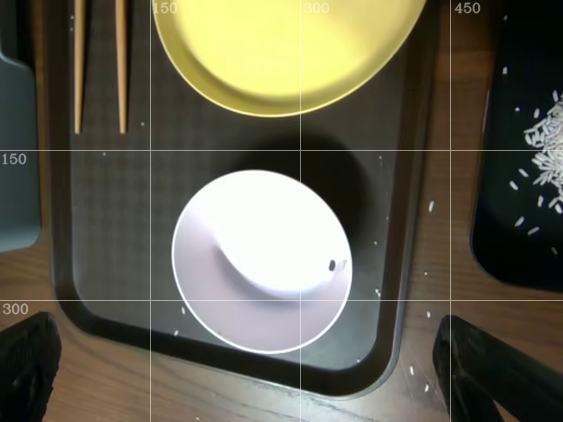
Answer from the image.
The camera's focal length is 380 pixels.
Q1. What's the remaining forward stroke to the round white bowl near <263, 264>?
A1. 17.4cm

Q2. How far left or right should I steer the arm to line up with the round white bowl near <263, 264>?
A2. 1.5cm right

